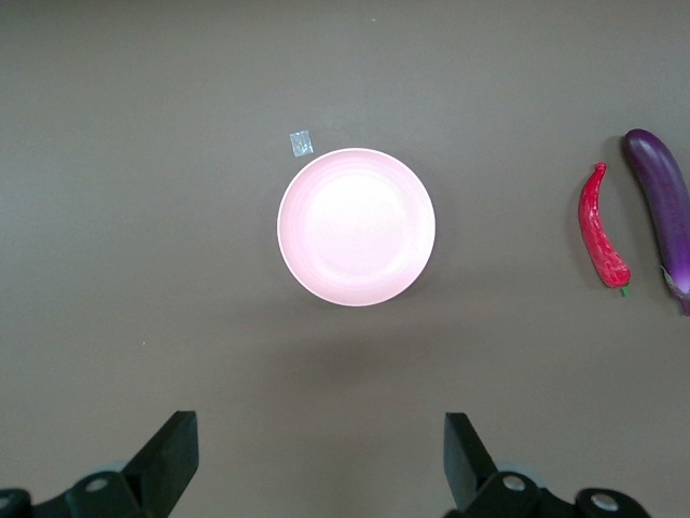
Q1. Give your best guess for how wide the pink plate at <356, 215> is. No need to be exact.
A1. 20 cm

